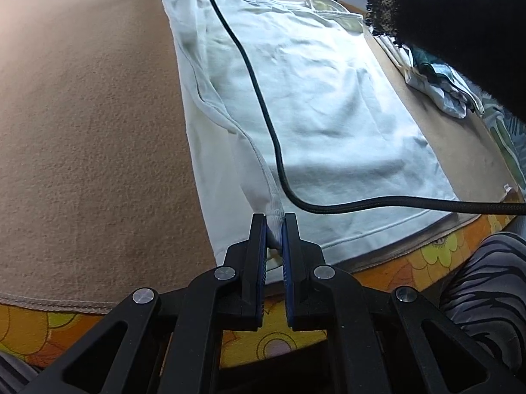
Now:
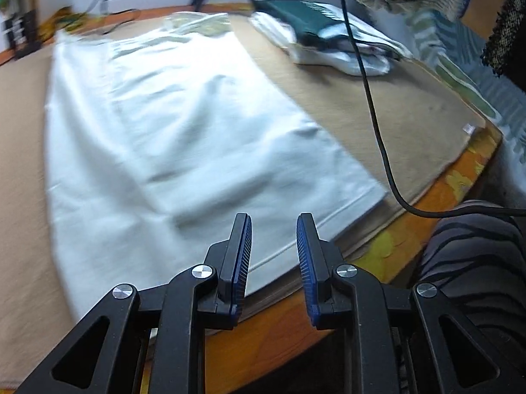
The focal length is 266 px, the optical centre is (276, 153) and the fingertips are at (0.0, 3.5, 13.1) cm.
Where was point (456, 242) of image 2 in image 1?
[498, 253]
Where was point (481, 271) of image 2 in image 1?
[509, 277]
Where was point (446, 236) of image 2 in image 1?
[491, 248]
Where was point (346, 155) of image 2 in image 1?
[441, 170]
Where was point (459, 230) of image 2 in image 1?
[502, 246]
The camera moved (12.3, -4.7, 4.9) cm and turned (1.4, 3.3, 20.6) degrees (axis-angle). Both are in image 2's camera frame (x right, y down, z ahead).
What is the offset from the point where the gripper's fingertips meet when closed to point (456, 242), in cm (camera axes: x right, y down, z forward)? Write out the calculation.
In image 1: (498, 253)
Lens distortion: too large to triangulate
Depth ~ 17.9 cm
Right of the camera ~ 15.3 cm
Down from the camera ~ 7.6 cm
From the fingertips = (right, down, depth) - fingertips = (15.3, 7.6, 17.9) - (0.0, 3.5, 13.1) = (15.3, 4.1, 4.8) cm
Would the fingertips close on that exact spot? no
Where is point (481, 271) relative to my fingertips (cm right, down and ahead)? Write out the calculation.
In image 1: (509, 277)
Lens distortion: too large to triangulate
Depth ~ 14.5 cm
Right of the camera ~ 15.9 cm
Down from the camera ~ 9.2 cm
From the fingertips = (right, down, depth) - fingertips = (15.9, 9.2, 14.5) - (0.0, 3.5, 13.1) = (15.9, 5.7, 1.4) cm
Would the fingertips close on that exact spot? no
